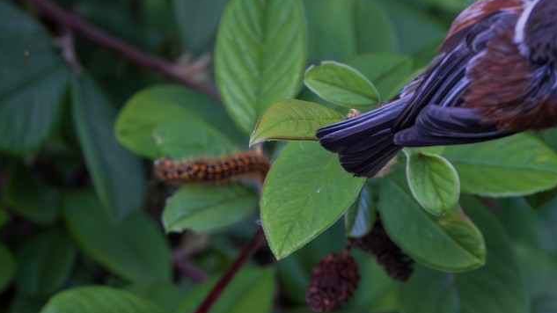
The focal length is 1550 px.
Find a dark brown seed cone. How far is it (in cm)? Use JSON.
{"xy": [385, 252], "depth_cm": 51.1}
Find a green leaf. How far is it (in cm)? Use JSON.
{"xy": [260, 45], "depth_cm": 54.1}
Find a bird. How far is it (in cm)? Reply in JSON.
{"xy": [490, 76], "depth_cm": 42.0}
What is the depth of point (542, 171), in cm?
49.6
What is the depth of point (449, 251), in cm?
49.2
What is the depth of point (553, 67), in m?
0.418
